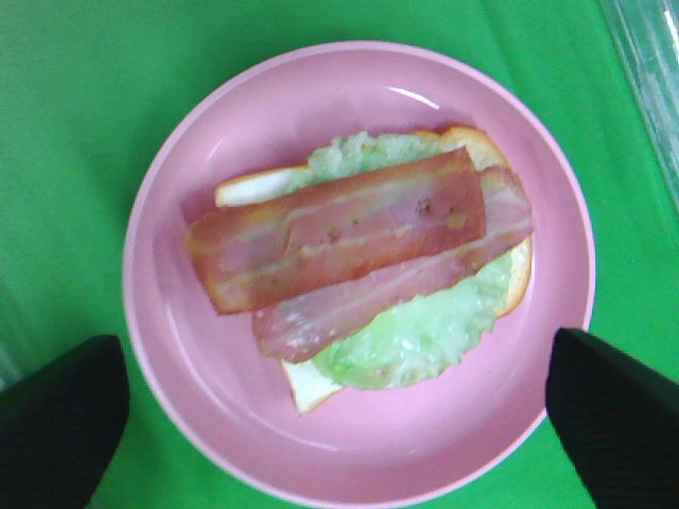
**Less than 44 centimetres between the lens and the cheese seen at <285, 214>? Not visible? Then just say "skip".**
skip

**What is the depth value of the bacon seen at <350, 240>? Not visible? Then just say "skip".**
22.8 centimetres

